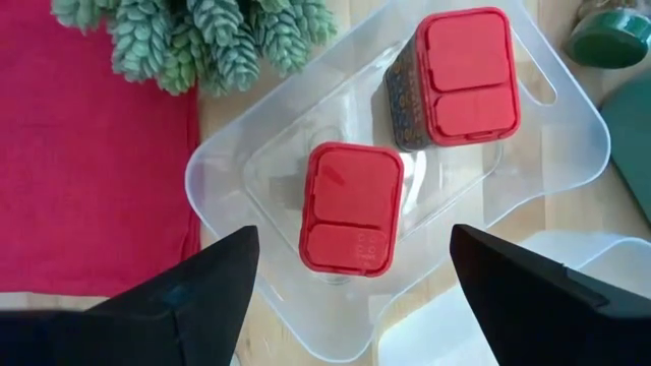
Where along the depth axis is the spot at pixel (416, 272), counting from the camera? Roughly 26.1 centimeters
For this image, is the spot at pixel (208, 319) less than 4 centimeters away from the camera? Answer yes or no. No
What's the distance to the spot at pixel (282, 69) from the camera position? Roughly 14.8 centimeters
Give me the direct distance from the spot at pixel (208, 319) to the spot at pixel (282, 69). Roughly 11.2 centimeters
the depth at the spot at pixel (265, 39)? Roughly 14.4 centimeters
